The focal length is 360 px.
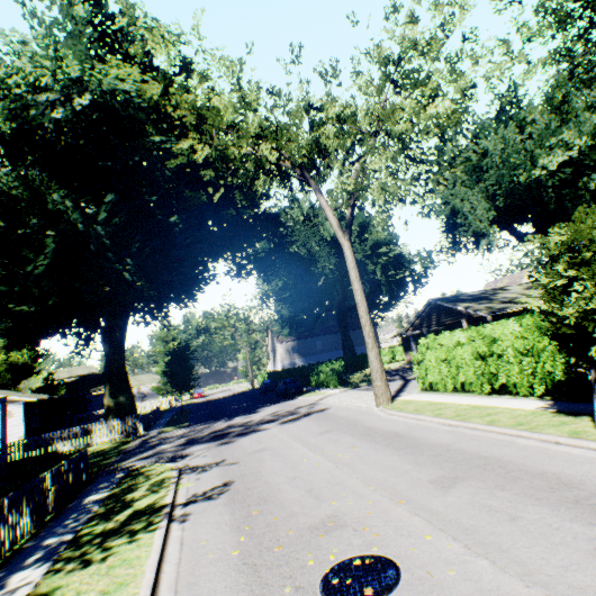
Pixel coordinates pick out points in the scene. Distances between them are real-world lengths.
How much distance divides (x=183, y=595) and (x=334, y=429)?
10.2 metres

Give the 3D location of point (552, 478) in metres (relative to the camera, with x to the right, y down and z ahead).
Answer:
(4.79, 3.38, 6.61)

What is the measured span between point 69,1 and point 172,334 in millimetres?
55001

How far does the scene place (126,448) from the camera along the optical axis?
23.1 metres

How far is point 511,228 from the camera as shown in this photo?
38468mm

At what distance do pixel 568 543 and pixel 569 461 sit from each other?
10.2 ft

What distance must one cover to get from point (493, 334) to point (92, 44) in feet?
97.8

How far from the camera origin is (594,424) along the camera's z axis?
339 inches

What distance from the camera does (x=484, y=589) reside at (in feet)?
14.1

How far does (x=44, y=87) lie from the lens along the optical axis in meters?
19.3

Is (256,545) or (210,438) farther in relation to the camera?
(210,438)

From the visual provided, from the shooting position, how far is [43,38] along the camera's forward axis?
1779cm

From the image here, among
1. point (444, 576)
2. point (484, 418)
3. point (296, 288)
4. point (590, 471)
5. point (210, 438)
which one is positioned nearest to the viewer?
point (444, 576)

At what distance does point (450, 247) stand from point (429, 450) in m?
40.5

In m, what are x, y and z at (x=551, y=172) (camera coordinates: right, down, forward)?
(19.54, -9.65, 26.18)

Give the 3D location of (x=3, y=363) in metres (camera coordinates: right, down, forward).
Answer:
(-30.55, 6.78, 39.81)

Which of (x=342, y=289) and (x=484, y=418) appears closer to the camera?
(x=484, y=418)

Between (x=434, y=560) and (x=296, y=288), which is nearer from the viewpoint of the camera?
(x=434, y=560)

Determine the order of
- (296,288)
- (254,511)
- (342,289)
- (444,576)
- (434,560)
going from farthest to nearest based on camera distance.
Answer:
(296,288) → (342,289) → (254,511) → (434,560) → (444,576)

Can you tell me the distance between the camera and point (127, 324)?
3239 centimetres

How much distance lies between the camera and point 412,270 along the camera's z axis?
5738 cm

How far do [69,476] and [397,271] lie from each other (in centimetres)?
4310

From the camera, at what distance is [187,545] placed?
7.42 meters
